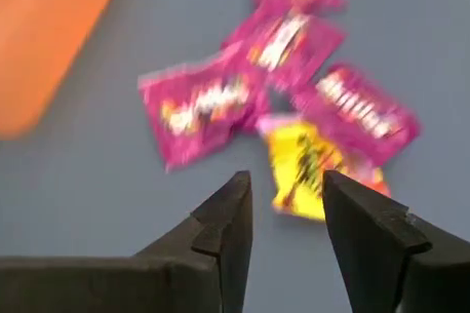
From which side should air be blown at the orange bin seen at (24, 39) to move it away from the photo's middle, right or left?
Right
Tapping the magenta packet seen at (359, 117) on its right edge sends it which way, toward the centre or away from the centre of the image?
Toward the centre
